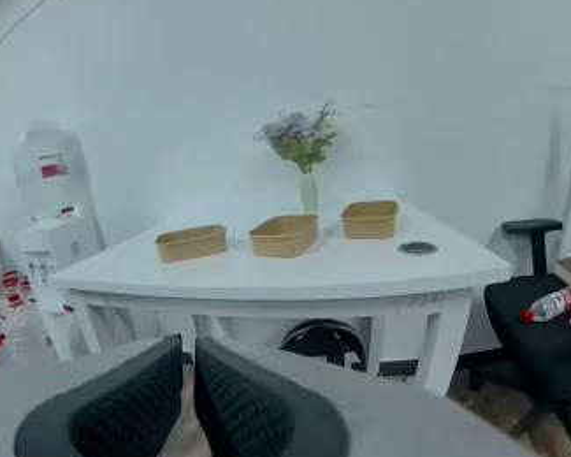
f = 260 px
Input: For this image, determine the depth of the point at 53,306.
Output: About 916 millimeters.
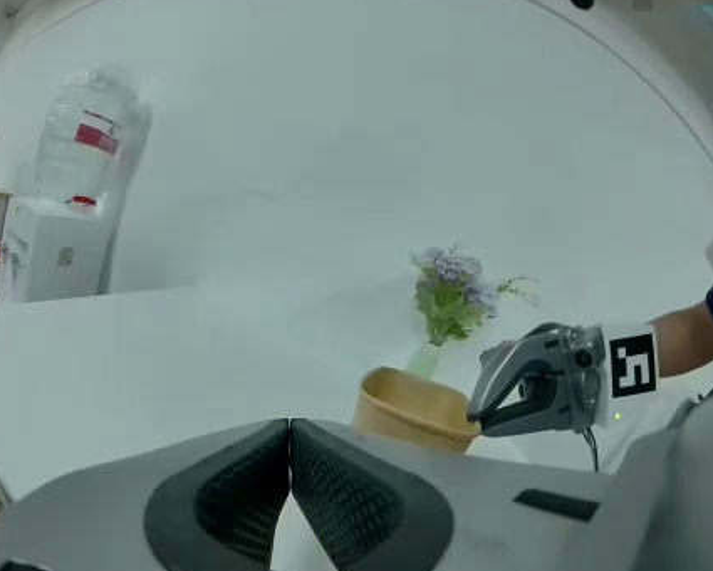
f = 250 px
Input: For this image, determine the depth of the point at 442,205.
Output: About 626 millimeters.
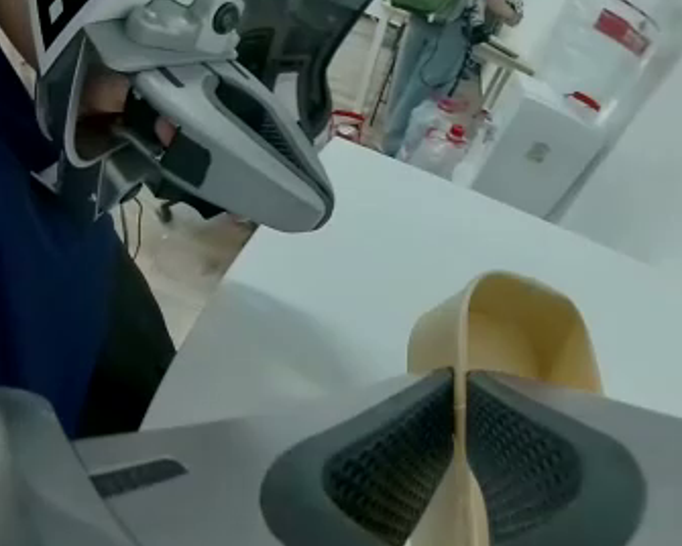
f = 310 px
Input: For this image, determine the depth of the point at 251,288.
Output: About 262 millimeters.
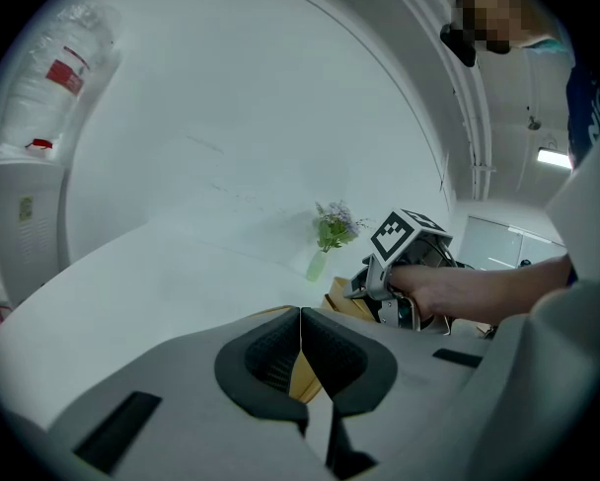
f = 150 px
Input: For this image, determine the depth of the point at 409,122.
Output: About 807 millimeters.
